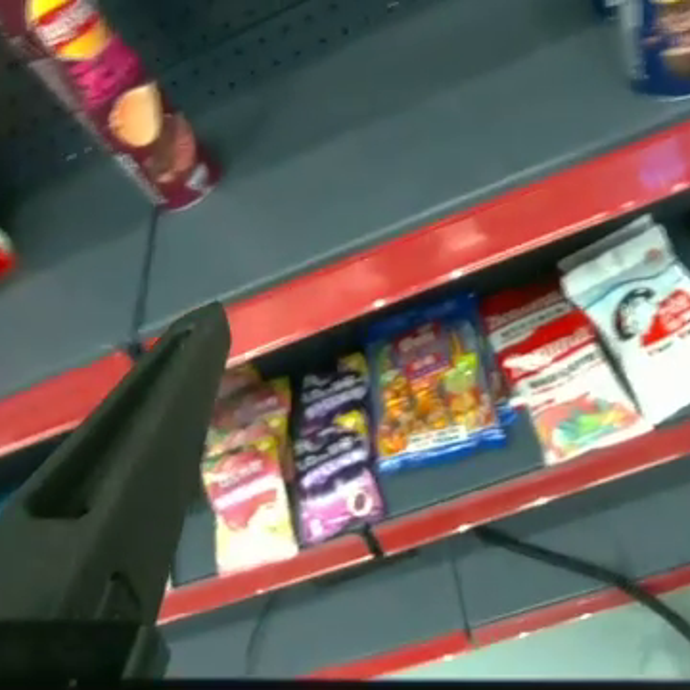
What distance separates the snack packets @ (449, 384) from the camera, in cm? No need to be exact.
81 centimetres

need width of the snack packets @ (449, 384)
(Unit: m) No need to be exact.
0.16 metres

